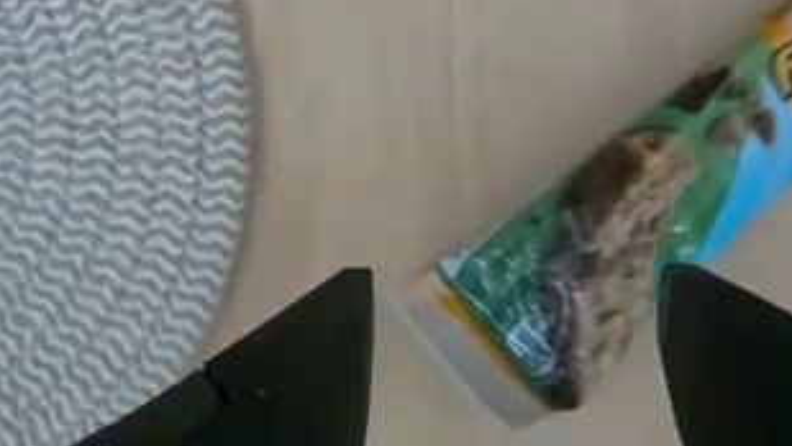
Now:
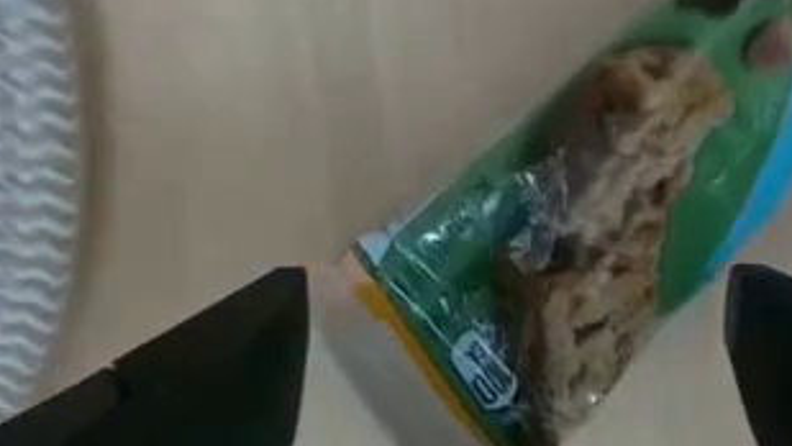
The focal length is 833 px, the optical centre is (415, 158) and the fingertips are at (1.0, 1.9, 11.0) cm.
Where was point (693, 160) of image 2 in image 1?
[675, 204]
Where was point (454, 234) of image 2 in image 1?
[512, 253]
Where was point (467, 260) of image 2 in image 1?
[521, 270]
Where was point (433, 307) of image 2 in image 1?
[493, 306]
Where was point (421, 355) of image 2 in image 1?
[485, 339]
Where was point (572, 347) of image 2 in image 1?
[595, 327]
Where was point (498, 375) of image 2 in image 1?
[542, 352]
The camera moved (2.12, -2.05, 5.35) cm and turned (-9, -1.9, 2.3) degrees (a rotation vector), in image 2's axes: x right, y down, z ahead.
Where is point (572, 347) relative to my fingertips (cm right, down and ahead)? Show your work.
Match in image 1: (595, 327)
Lens distortion: small
With the camera's turn undone = (595, 327) rotated by (9, 1.9, -2.3) degrees = (625, 187)
Shift in y = 187 - 347 = -160 px
Pixels from centre = 187 - 158 = 29 px
Depth = (focal length * move down - pixels from centre * move ahead) / shift = (833 * (-2.05) - 29 * 5.35) / (-160) = (-1707.65 - 155.15) / (-160) = -1862.8 / (-160) = 11.6 cm
Right of the camera = (x - centre x) * depth / focal length = (572 - 415) * 11.6 / 833 = 2.2 cm
Down from the camera = (y - centre y) * depth / focal length = (347 - 158) * 11.6 / 833 = 2.6 cm
Offset = (right, down, depth) - fingertips = (2.2, 2.6, 11.6) - (1.0, 1.9, 11.0) = (1.2, 0.7, 0.6) cm
Between the fingers? yes
